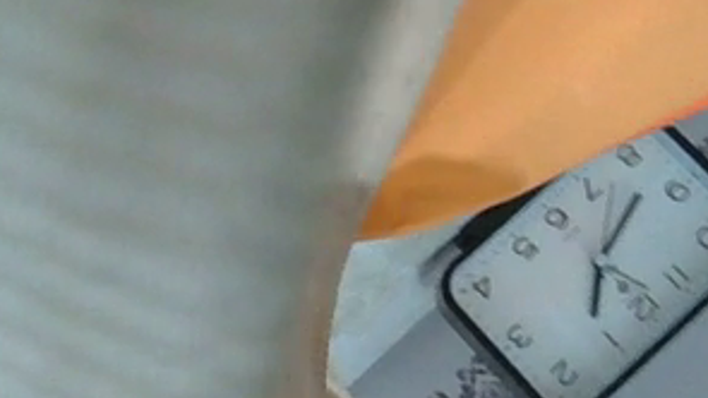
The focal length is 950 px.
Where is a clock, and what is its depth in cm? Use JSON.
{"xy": [606, 272], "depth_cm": 45.8}
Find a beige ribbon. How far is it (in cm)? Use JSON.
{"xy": [42, 164], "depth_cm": 4.7}
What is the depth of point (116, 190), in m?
0.047
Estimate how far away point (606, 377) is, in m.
0.446
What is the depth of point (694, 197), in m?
0.465
